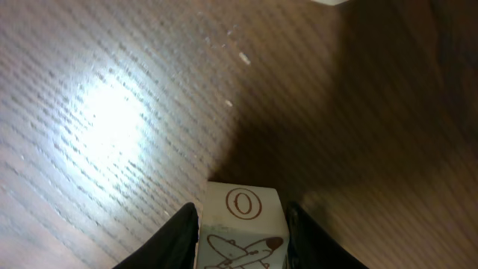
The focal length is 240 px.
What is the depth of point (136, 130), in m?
0.10
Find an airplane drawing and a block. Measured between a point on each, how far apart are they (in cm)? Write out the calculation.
Airplane drawing: pixel (244, 257), depth ≈ 8.1 cm
Block: pixel (244, 231), depth ≈ 7.9 cm
Offset across the image ≈ 1.0 cm
Depth offset = 8.1 − 7.9 = 0.2 cm
Straight-line distance = √(offset across the image² + depth offset²) = √(1.0² + 0.2²) = 1.0 cm
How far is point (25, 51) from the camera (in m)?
0.09
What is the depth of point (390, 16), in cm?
8.8
